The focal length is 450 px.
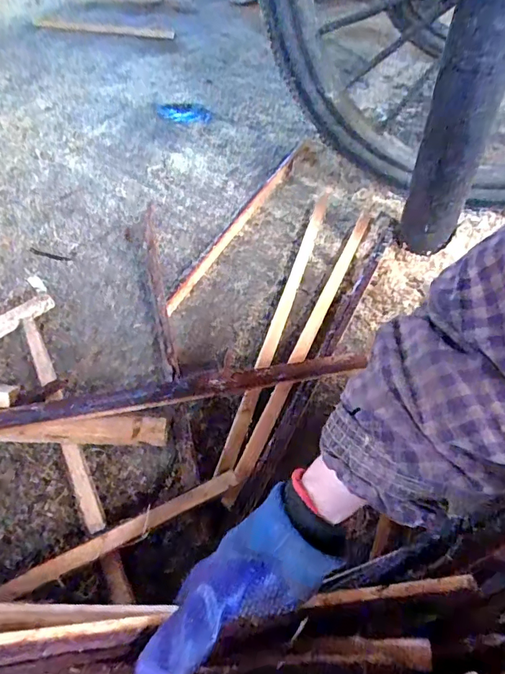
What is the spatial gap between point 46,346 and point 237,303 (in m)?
0.27

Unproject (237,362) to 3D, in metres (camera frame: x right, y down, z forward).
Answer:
(-0.020, 0.034, 0.592)

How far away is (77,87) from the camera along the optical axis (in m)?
1.14

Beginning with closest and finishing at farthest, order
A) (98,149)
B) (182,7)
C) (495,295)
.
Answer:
(495,295)
(98,149)
(182,7)

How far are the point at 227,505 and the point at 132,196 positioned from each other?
591mm

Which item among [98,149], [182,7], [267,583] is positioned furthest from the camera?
[182,7]

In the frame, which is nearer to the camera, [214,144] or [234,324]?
[234,324]

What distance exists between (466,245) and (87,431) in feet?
1.85

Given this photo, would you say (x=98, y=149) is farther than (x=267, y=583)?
Yes

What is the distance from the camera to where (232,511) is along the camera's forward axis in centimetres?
46.1

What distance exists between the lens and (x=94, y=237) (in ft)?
2.47

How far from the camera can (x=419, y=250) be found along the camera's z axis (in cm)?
66.5

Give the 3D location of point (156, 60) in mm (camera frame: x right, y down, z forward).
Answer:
(-261, -751, 1233)

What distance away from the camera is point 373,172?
781mm

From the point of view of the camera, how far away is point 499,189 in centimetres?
74.5

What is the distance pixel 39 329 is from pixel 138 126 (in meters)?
0.58

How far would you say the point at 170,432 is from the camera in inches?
20.09

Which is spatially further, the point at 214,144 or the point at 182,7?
the point at 182,7

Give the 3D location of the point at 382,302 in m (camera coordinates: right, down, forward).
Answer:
(0.182, -0.048, 0.634)

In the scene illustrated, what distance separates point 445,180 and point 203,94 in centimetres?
74.5

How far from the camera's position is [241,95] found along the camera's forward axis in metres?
1.10

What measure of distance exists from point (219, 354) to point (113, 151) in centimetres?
57.5

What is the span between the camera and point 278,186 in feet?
2.73
